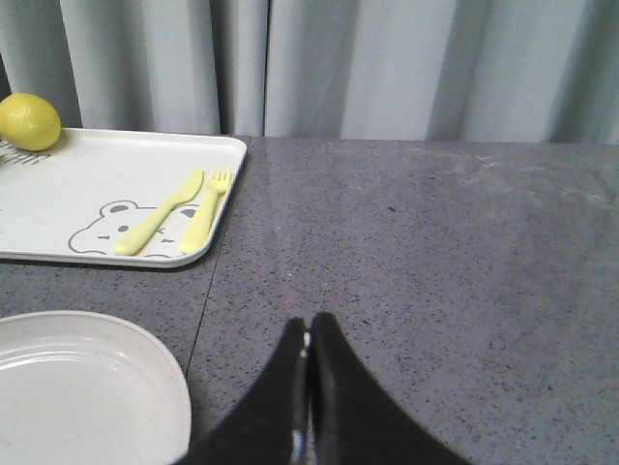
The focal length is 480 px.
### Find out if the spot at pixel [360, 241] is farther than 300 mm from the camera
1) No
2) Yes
2) Yes

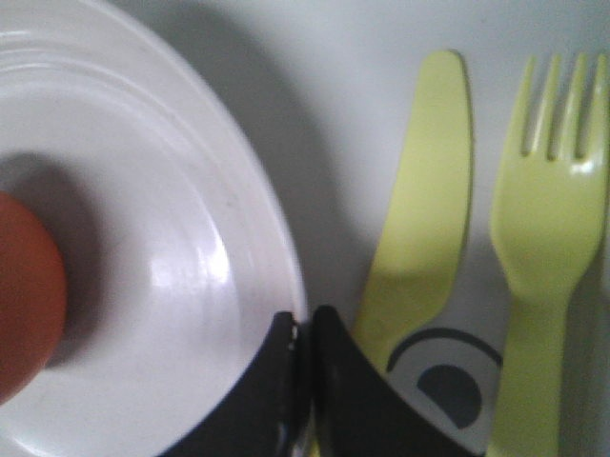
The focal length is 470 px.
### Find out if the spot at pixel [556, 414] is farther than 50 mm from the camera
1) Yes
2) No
1) Yes

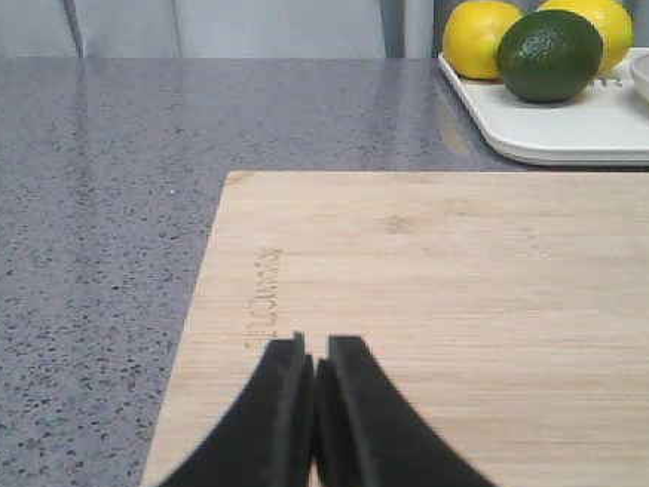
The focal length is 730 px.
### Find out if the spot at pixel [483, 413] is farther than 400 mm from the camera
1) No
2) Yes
1) No

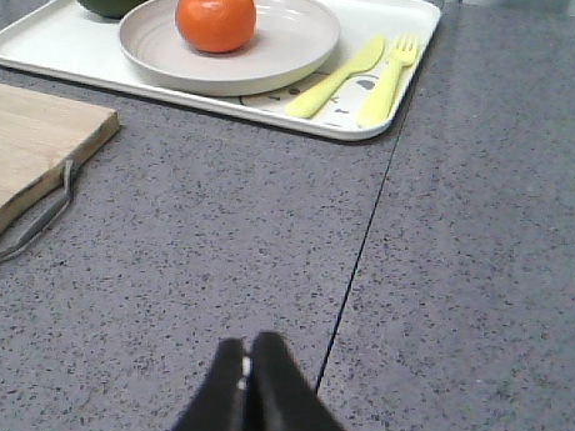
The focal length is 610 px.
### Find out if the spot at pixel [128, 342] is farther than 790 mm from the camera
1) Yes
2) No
2) No

